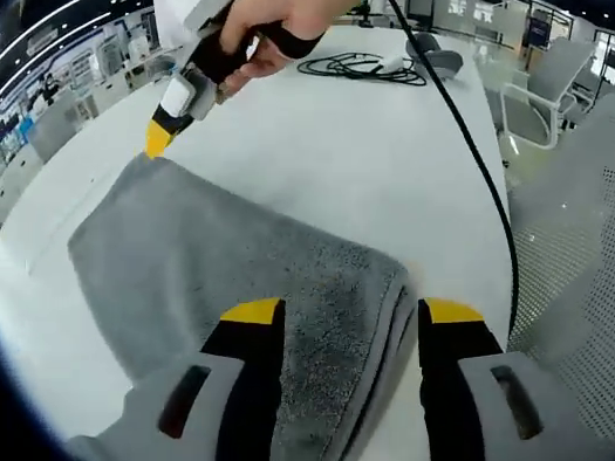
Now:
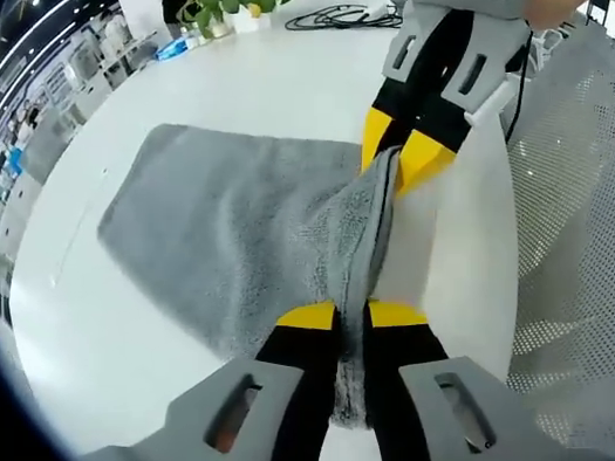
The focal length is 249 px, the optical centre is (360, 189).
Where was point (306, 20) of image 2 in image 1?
[319, 64]
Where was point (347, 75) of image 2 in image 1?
[349, 134]
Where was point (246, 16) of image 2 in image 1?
hidden
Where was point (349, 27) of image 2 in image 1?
[361, 78]
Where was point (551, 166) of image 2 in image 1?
[563, 265]
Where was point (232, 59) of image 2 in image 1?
[238, 95]
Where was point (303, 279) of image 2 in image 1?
hidden
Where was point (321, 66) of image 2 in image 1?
[324, 119]
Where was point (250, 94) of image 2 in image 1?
[244, 140]
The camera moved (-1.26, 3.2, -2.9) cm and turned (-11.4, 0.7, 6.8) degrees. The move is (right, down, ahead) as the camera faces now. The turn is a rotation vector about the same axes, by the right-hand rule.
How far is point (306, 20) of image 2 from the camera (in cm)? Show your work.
In image 1: (319, 64)
Lens distortion: too large to triangulate
Estimated depth ~ 54.8 cm
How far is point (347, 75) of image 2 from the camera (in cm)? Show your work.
In image 1: (349, 134)
Lens distortion: too large to triangulate
Estimated depth ~ 33.6 cm
